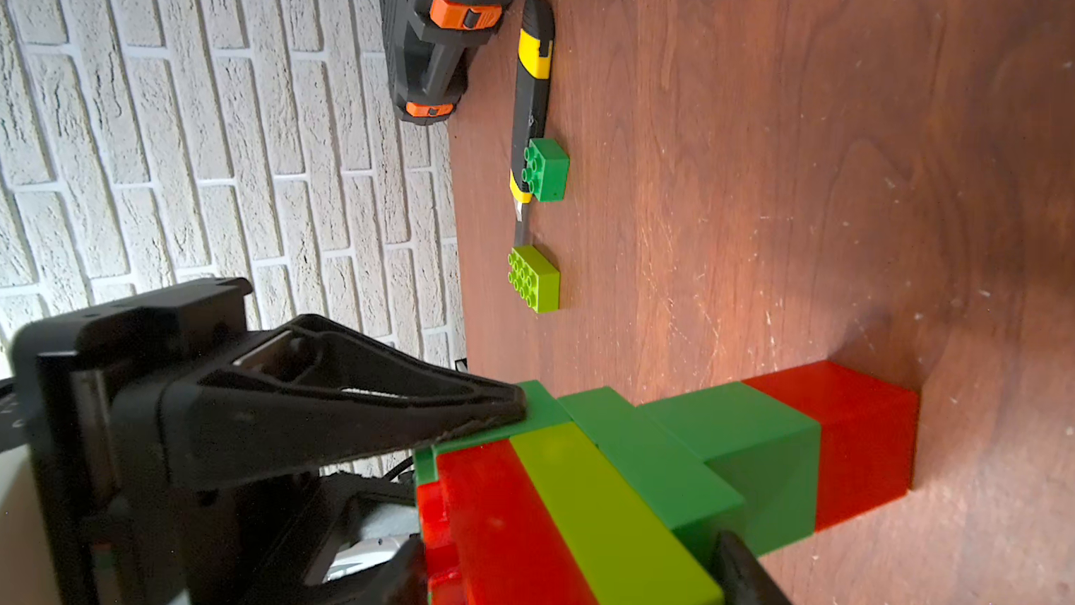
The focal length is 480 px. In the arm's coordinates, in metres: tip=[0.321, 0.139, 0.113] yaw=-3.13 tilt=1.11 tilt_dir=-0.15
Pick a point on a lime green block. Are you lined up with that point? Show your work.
Lime green block: at (580, 515)
Going straight down, the gripper lands at: (792, 470)
Offset right in the image ~ 0.000 m
Offset up in the image ~ 0.010 m (measured in the arm's xy plane; from this camera angle, the point appears below the landing spot)
Image right, in the arm's axes = (cos(yaw), sin(yaw)) = (cos(-3.13), sin(-3.13)) = (-1.000, -0.012)
Image up, in the arm's axes = (-sin(yaw), cos(yaw)) = (0.012, -1.000)
Move = offset right * image right + offset up * image up = 0.000 * (-1.000, -0.012) + 0.010 * (0.012, -1.000) = (0.000, -0.010) m
Goal = tip + move = (0.321, 0.139) + (0.000, -0.010) = (0.321, 0.129) m
Distance to move = sqrt(0.000**2 + (-0.010)**2) = 0.010 m
Lined up (within 0.02 m)? 0.010 < 0.02, so yes
